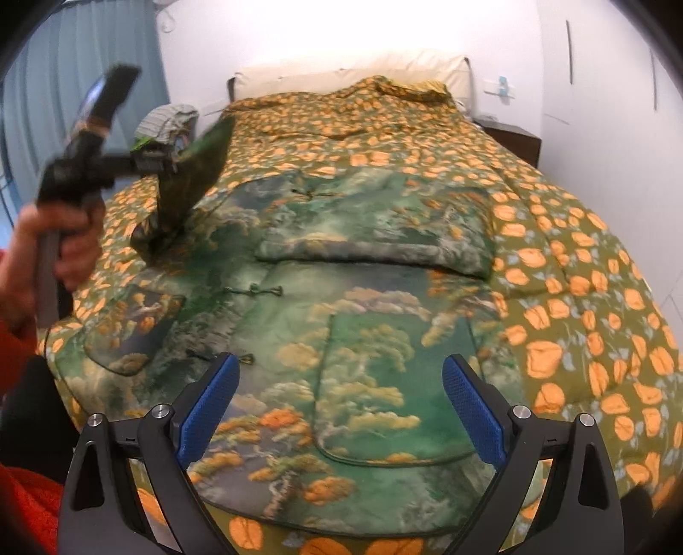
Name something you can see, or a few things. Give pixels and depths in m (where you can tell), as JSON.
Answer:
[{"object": "jacket", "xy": [363, 332], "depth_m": 0.233}, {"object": "bed", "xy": [598, 299]}]

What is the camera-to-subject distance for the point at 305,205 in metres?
0.414

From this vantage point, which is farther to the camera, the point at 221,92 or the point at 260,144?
the point at 221,92

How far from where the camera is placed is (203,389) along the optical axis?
8.0cm

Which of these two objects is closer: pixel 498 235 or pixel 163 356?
pixel 163 356

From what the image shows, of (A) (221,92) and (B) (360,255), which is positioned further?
(A) (221,92)

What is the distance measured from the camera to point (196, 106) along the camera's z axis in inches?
66.44

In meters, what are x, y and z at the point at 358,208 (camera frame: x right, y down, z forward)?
(0.028, -0.111, 0.381)

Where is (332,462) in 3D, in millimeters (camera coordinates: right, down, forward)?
(-5, 123, 150)

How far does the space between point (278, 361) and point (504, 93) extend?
80.45 inches

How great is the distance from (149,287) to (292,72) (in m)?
1.690

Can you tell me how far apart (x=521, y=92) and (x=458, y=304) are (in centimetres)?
196.8

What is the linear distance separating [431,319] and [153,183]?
122.1 cm

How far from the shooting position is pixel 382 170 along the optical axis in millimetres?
510

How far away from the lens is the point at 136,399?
0.612 ft

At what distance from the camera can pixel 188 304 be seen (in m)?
0.292

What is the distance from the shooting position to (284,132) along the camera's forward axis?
1.107m

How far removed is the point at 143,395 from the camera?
0.191 metres
